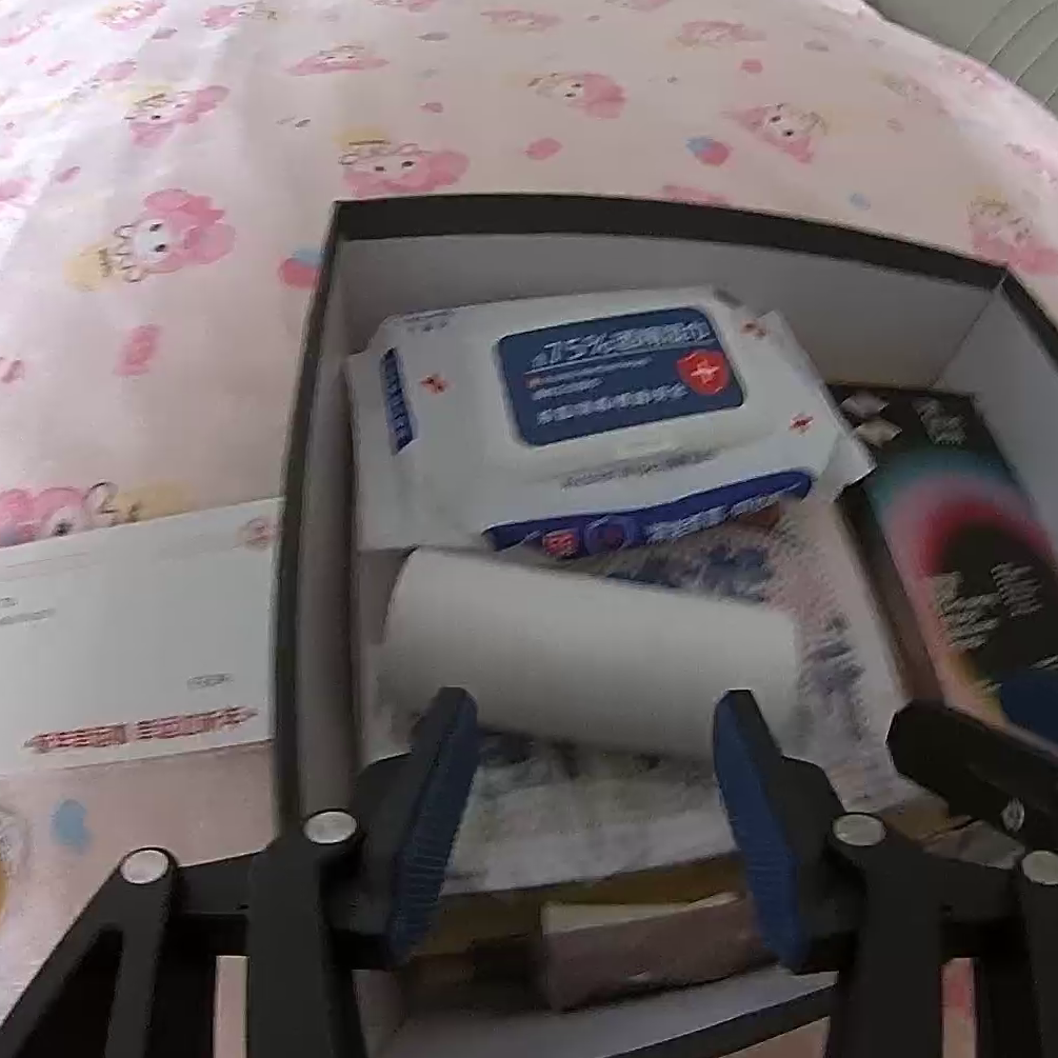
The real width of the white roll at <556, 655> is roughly 4.0 centimetres.
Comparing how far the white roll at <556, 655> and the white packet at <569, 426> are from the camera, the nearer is the white roll.
